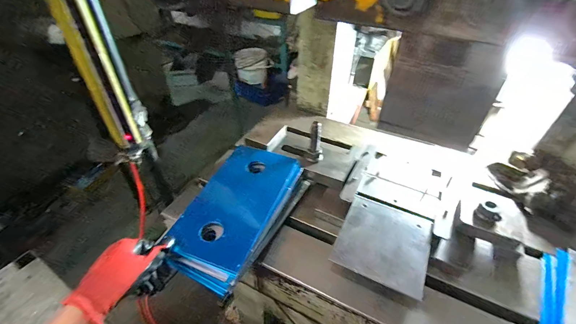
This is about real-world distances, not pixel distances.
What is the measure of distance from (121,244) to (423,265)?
45.8 cm

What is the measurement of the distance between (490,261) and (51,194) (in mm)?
1062

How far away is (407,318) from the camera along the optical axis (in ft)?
1.473

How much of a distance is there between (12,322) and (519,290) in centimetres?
99.5

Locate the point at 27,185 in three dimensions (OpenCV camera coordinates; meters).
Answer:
(-0.697, 0.062, 0.757)

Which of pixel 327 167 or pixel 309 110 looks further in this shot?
pixel 309 110

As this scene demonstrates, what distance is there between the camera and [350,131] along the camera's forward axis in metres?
0.788

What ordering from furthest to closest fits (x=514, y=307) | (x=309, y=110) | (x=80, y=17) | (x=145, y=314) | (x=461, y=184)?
1. (x=145, y=314)
2. (x=309, y=110)
3. (x=461, y=184)
4. (x=514, y=307)
5. (x=80, y=17)

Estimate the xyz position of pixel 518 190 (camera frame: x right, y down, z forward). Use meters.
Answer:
(0.518, 0.064, 0.636)

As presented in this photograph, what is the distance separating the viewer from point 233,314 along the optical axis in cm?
115.3

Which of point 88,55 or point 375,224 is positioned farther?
point 375,224

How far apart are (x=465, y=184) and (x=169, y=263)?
590 millimetres

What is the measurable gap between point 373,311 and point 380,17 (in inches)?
17.12

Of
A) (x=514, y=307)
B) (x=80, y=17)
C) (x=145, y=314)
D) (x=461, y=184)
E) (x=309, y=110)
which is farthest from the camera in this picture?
(x=145, y=314)

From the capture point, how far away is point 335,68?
822 millimetres

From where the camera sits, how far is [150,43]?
0.732 meters

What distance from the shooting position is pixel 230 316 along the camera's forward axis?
1.149m

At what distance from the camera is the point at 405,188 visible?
0.583m

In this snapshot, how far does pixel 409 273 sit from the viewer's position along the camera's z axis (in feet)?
1.446

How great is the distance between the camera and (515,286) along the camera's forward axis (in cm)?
48.5

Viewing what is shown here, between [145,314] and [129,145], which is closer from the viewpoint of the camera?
[129,145]

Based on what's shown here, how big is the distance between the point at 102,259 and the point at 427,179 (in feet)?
1.956

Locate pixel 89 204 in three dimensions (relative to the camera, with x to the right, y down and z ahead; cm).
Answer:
(-59.5, 12.8, 84.6)
